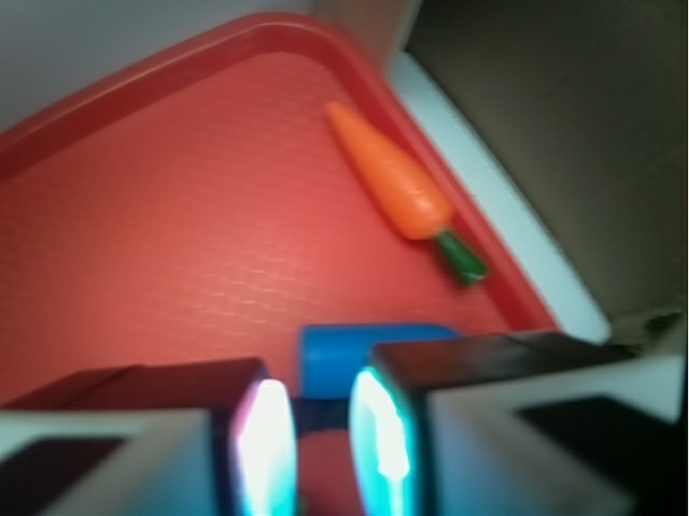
The 3D distance between the point at (270, 72) and the point at (350, 199) comes to 9 cm.
The 3D distance between the point at (546, 267) and the carrot at (393, 182) comes to 10 cm.
The 3D distance between the point at (593, 288) and the point at (103, 319) comes to 26 cm.
The 3D distance between the point at (354, 208) and the point at (261, 168) comes to 5 cm.
Measured from the camera, the closer of the point at (261, 168) and the point at (103, 319) is the point at (103, 319).
From the lens, the carrot at (393, 182) is about 19 cm away.
Measured from the camera, the point at (593, 288) is 19 cm away.
The distance from the camera to the point at (546, 267) is 20 cm.
